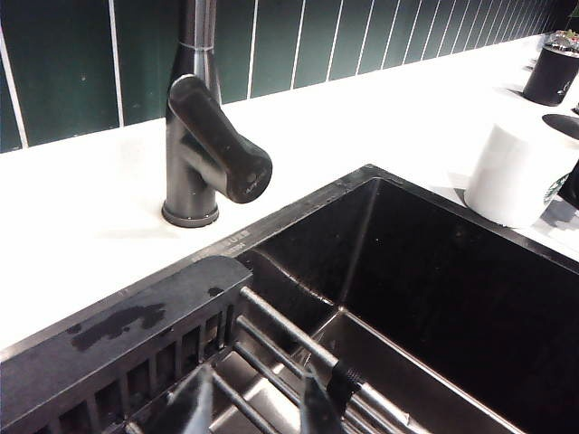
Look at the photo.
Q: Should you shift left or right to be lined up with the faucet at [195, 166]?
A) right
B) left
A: B
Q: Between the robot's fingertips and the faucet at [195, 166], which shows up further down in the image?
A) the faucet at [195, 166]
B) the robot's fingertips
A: B
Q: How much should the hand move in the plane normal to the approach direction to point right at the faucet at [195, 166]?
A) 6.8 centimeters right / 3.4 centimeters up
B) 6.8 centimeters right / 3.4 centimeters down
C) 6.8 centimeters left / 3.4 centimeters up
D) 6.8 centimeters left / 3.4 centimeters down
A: D
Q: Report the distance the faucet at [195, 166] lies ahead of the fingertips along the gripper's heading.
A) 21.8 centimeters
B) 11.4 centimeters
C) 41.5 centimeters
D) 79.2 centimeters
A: A
